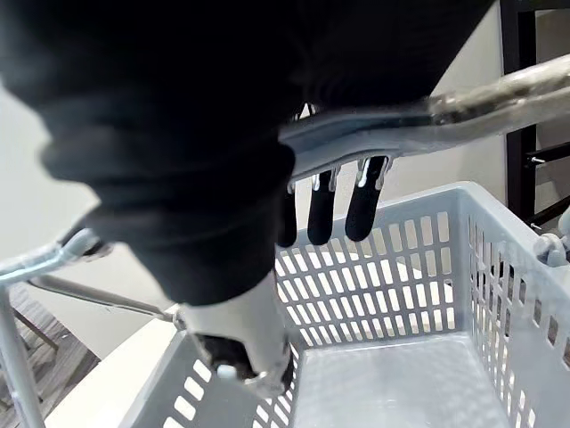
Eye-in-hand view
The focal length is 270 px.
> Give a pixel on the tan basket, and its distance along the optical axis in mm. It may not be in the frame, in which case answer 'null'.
null
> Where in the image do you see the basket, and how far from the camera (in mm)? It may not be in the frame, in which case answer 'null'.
(383, 374), 306 millimeters
